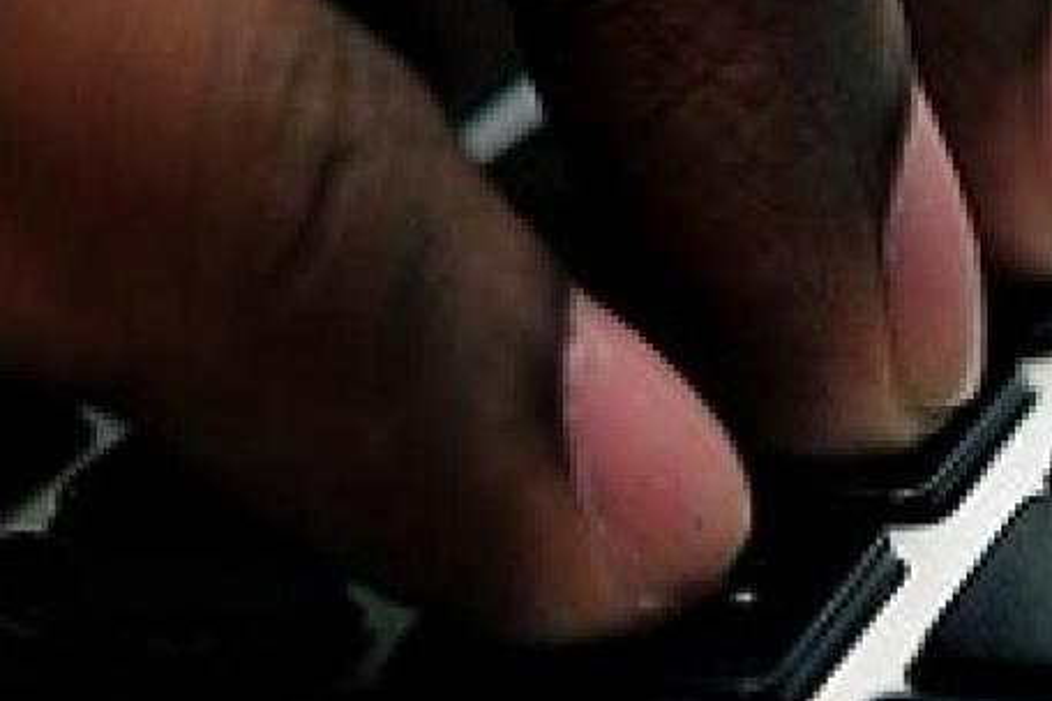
Compute the depth of the point at (644, 121) in camera coordinates.
A. 0.170 meters
B. 0.108 meters
=> A
From where this photo was taken, how far away is the point at (1043, 538)?
A. 0.050 meters
B. 0.173 meters
C. 0.321 meters
D. 0.093 meters
=> B
What's the depth to the keyboard key near (702, 644)?
A. 0.296 meters
B. 0.093 meters
C. 0.166 meters
=> C
What distance is the point at (967, 536) from the camera at?
A. 0.176 meters
B. 0.085 meters
C. 0.366 meters
=> A
depth of the point at (14, 441)
A. 0.377 meters
B. 0.765 meters
C. 0.185 meters
=> C
dist the keyboard key near (702, 644) to the point at (1043, 538)? Give it in metres.
=> 0.013 meters
How far would I have to move to get from the point at (644, 121) to the point at (14, 441) in a straight line?
A. 0.017 meters
B. 0.048 meters
C. 0.029 meters
D. 0.080 meters
=> C
